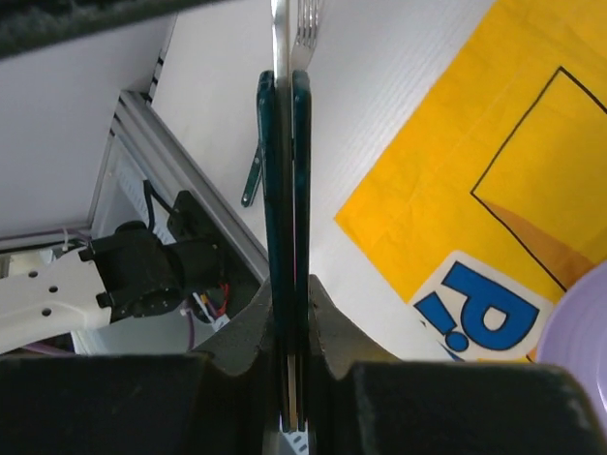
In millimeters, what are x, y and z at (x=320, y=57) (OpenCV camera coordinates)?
(15, -150, 335)

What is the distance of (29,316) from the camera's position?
0.301 meters

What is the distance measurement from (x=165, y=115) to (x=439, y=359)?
0.440 metres

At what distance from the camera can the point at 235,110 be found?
0.415 m

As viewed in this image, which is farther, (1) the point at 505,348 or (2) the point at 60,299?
(2) the point at 60,299

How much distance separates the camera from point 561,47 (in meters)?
0.223

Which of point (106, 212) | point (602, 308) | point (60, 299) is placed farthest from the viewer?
point (106, 212)

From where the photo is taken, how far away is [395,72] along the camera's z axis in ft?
0.960

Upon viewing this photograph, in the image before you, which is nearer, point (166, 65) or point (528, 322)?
point (528, 322)

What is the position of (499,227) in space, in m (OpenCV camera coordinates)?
(0.135, 0.000, 0.259)

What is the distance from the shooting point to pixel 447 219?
11.07 inches

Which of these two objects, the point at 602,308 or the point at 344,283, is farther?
the point at 344,283

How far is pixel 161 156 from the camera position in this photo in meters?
0.524

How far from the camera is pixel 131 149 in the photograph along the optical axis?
0.570m

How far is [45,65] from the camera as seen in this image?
1.591ft

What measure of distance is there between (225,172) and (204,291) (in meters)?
0.155

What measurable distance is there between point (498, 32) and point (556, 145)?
0.082 metres

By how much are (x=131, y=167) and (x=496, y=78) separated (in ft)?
1.685

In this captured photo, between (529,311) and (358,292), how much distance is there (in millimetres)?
137

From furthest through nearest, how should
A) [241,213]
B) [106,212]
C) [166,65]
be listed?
[106,212] > [166,65] > [241,213]

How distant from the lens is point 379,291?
33.0 cm

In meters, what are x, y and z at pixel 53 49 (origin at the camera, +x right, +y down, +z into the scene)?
(-0.317, -0.225, 0.477)

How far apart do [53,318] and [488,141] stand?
0.362 meters
